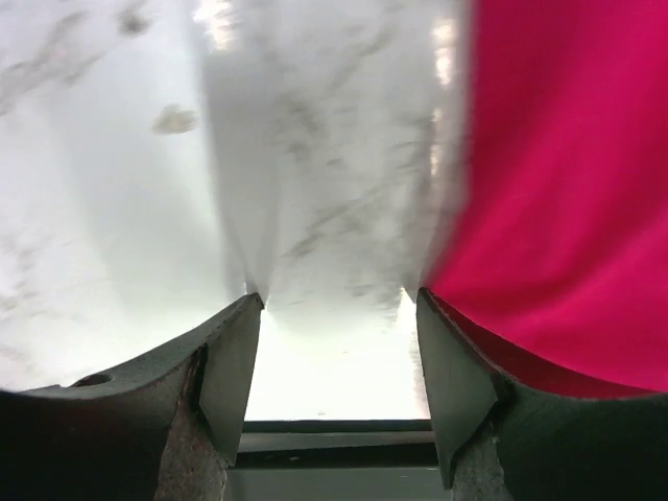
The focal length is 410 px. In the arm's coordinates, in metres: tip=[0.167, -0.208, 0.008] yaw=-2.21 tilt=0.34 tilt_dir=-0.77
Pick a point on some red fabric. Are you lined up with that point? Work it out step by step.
Red fabric: at (555, 263)
Where the gripper would land: (334, 298)
Gap right in the image ≈ 0.073 m
Gap up in the image ≈ 0.019 m
Image right, in the arm's axes = (cos(yaw), sin(yaw)) = (cos(-2.21), sin(-2.21)) = (-0.597, -0.803)
Image up, in the arm's axes = (-sin(yaw), cos(yaw)) = (0.803, -0.597)
Move = gap right × image right + gap up × image up = 0.073 × (-0.597, -0.803) + 0.019 × (0.803, -0.597) = (-0.028, -0.070) m
Target = tip + move = (0.167, -0.208) + (-0.028, -0.070) = (0.139, -0.278) m
Length of the move = √((-0.028)² + (-0.070)²) = 0.075 m
Lined up (within 0.02 m)? 0.075 ≥ 0.02, so no
